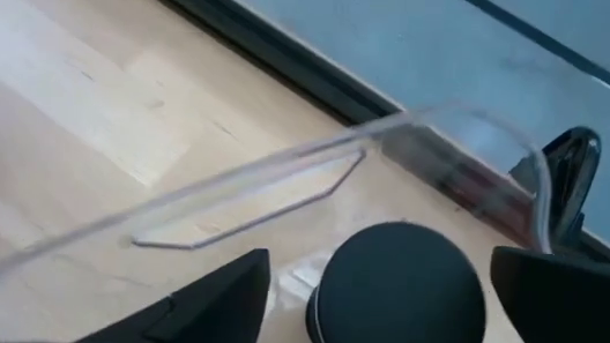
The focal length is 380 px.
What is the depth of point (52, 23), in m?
0.228
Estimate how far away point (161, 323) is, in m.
0.064
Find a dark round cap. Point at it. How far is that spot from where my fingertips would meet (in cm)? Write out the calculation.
Where the fingertips would meet: at (386, 267), depth ≈ 10.9 cm
Dark round cap: at (401, 299), depth ≈ 10.0 cm
Forward = object depth − fingertip depth = 10.0 − 10.9 = -0.9 cm
Right of the fingertips ≈ 0.3 cm
Down from the fingertips ≈ 0.7 cm
Straight-line distance = √(forward² + right² + down²) = √((-0.9)² + 0.3² + 0.7²) = 1.2 cm
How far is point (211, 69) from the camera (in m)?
0.232
